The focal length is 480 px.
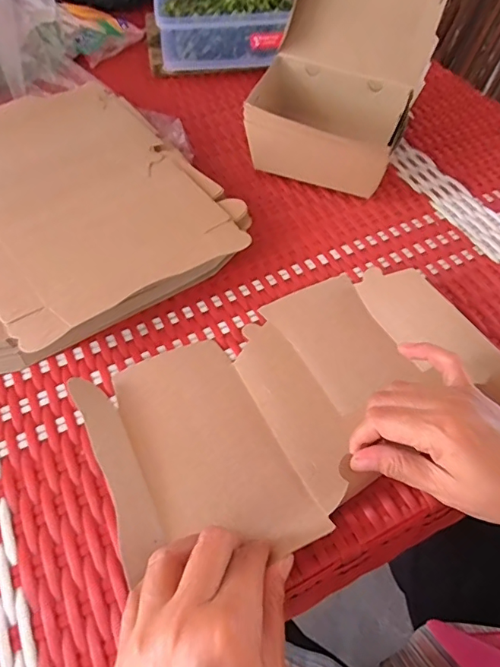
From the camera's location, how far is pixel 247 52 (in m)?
0.631

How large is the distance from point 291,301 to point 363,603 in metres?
0.776

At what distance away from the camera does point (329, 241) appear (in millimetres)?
443

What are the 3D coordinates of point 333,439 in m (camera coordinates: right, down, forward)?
(0.058, 0.074, 0.319)

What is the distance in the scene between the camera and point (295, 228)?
18.01 inches

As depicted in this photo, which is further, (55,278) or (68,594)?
(55,278)

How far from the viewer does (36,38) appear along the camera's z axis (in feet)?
2.068

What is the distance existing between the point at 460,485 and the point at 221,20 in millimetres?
601

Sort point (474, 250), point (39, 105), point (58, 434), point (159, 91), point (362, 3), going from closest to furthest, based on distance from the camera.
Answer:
point (58, 434) < point (474, 250) < point (362, 3) < point (39, 105) < point (159, 91)

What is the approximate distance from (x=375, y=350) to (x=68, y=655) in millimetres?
277

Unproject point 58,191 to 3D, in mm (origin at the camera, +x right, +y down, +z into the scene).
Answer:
(-167, -123, 444)

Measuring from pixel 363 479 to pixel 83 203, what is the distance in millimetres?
327

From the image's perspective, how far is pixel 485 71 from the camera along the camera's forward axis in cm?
120.4

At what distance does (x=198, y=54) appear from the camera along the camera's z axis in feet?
2.073

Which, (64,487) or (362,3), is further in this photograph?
(362,3)

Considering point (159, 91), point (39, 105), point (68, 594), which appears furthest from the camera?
point (159, 91)

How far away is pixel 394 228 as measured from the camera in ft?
1.488

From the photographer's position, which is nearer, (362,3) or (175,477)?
(175,477)

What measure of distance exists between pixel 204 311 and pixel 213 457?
13.5 cm

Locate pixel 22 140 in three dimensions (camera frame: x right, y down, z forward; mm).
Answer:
(-219, -183, 496)

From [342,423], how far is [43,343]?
0.716ft

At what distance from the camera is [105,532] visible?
28.6 centimetres

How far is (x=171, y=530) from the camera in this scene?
0.916 ft
